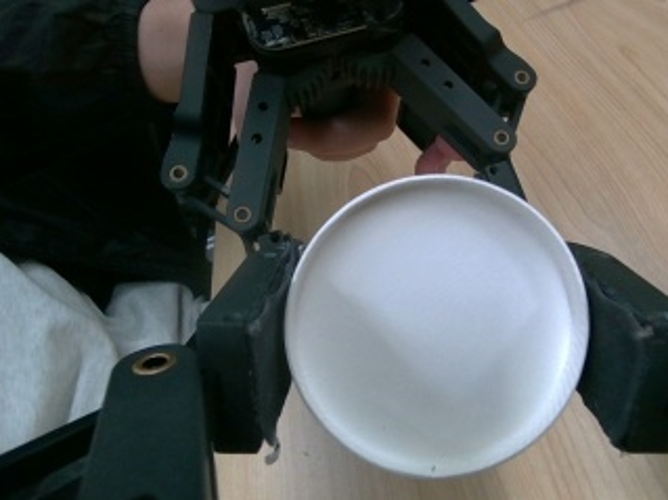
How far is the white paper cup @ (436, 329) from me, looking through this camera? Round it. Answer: approx. 3 inches
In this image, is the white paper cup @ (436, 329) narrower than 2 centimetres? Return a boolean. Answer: false
